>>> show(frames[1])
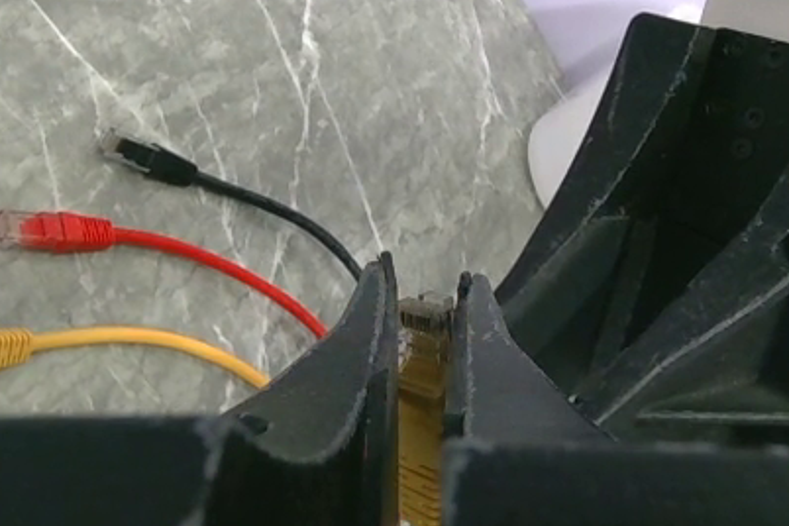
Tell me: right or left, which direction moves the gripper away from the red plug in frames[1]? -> right
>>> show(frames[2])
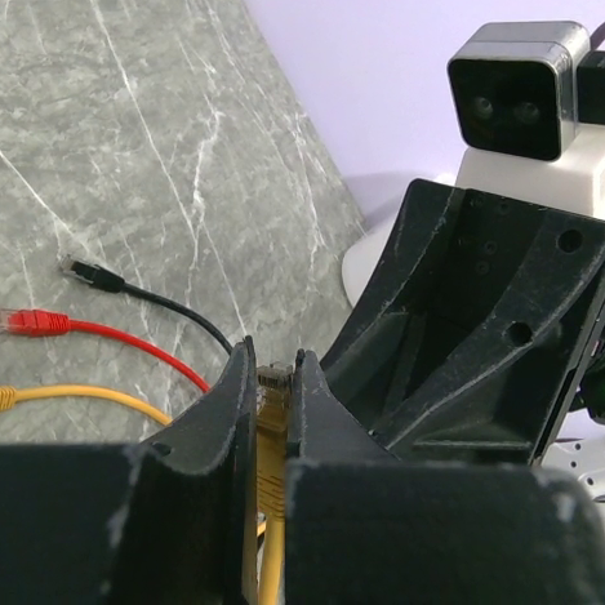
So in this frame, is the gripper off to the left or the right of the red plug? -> right
